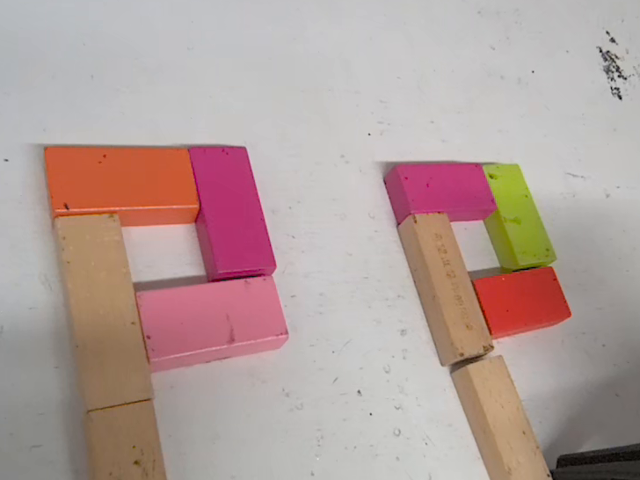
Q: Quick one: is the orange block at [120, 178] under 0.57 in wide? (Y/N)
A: N
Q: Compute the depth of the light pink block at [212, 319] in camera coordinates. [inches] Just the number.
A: 10
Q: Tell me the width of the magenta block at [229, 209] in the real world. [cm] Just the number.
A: 3
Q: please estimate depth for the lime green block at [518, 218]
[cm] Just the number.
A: 34
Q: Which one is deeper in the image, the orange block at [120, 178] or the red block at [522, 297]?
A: red block
